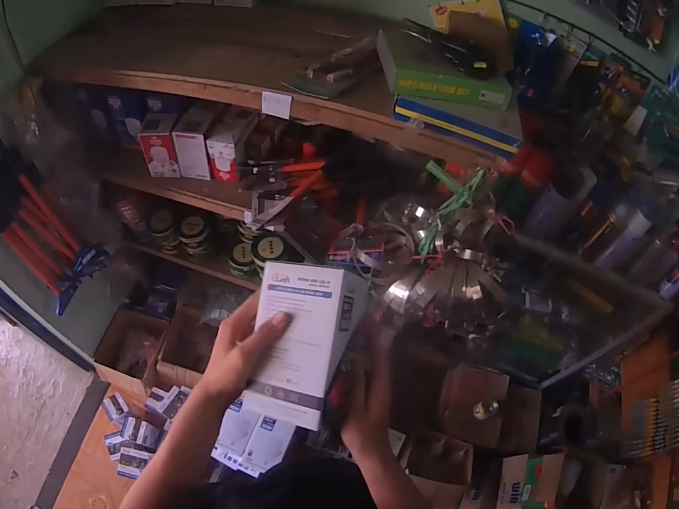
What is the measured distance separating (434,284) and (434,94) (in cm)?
32.5

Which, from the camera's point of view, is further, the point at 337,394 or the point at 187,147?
the point at 187,147

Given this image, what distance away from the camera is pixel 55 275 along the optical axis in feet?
2.866

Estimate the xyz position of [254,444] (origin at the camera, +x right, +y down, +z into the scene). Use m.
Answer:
(-0.216, 0.512, 0.934)

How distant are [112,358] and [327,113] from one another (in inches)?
56.13

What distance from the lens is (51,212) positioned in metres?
0.804

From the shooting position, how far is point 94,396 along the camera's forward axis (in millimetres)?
1392

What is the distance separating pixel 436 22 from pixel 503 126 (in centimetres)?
43.2

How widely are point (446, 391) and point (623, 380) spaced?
2.785 feet

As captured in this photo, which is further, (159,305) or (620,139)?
(159,305)

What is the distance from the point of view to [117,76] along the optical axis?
2.036ft

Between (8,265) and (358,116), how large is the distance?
0.913 metres

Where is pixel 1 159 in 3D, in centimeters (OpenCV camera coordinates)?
(-75.0, -22.4, 60.3)

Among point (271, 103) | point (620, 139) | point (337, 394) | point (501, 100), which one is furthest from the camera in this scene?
point (620, 139)

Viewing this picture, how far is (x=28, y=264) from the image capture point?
2.506ft

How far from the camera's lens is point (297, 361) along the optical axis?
0.421 m

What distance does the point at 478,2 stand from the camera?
0.702 m

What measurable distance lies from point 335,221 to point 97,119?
720 millimetres

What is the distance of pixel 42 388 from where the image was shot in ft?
4.460

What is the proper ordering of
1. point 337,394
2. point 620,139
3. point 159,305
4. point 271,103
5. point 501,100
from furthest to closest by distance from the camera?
point 159,305 → point 620,139 → point 271,103 → point 501,100 → point 337,394

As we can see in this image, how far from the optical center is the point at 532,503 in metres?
0.953

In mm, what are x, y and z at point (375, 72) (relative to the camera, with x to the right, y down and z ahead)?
(70, -311, 611)

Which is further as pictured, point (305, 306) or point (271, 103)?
point (271, 103)
